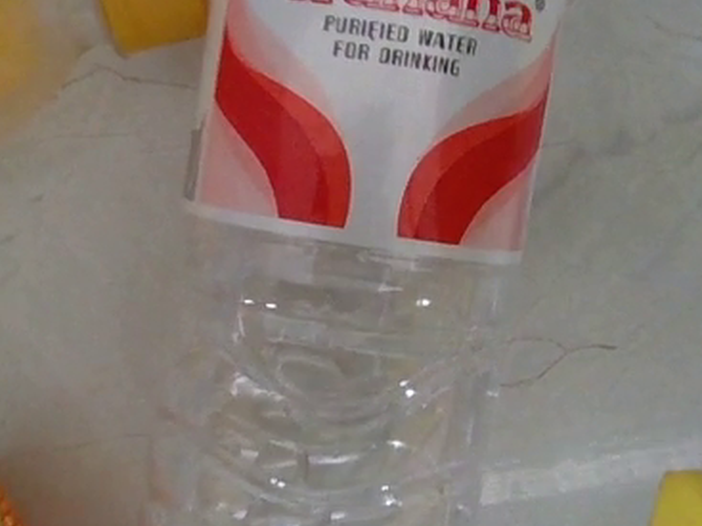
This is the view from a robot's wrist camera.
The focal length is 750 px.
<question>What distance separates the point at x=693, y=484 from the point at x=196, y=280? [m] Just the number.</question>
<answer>0.12</answer>
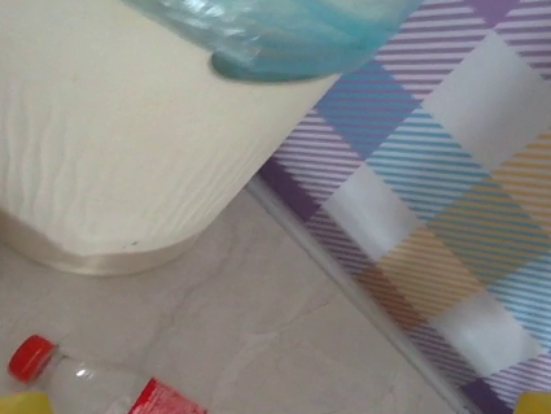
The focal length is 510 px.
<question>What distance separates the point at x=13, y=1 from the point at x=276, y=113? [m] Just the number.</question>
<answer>0.13</answer>
